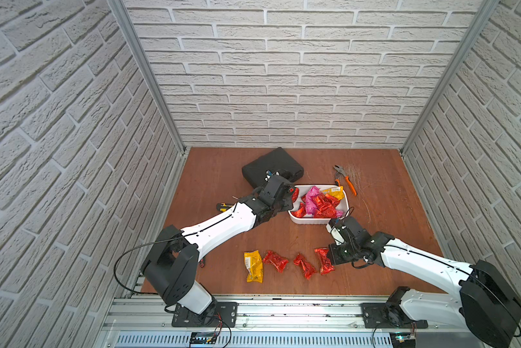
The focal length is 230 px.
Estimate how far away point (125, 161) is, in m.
0.82
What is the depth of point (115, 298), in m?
0.79
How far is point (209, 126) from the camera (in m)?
1.16
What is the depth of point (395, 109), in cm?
109.0
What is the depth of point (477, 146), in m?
0.81
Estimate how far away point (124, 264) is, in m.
0.83
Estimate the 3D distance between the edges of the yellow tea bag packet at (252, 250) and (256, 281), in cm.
10.5
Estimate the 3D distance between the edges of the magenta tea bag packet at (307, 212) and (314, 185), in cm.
11.4
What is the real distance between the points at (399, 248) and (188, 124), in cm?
104.0
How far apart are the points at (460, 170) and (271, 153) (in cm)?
77.8
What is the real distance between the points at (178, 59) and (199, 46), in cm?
10.5
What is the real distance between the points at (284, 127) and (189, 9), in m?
0.59
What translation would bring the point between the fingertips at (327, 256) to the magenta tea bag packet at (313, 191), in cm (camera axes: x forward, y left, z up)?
13.1, 3.4, 22.5
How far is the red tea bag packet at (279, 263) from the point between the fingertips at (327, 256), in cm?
17.6
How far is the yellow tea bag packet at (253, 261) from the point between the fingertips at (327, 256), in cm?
26.6
